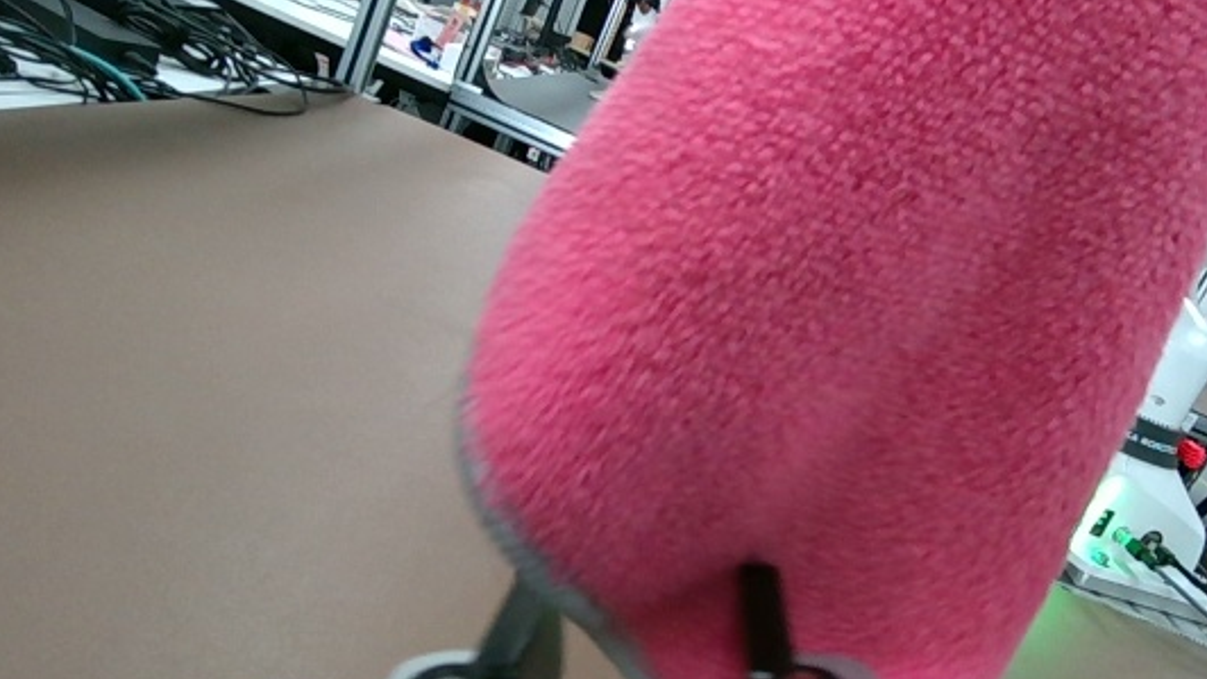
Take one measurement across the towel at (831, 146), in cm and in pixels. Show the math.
Actual size ≈ 9.7 cm
Edges: (639, 53), (1176, 313)
Apparent size = √((1176 - 639)² + (313 - 53)²) = 597 px
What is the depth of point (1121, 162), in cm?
13.6
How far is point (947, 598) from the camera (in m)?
0.147
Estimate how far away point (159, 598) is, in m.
0.341
